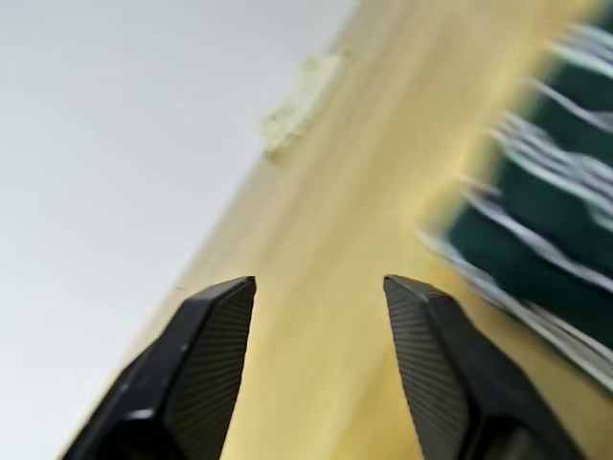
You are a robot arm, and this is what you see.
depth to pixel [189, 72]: 21 inches.
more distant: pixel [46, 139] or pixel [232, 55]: Pixel [232, 55].
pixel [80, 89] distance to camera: 18 inches.
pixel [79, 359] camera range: 20 inches.
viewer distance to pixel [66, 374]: 20 inches.
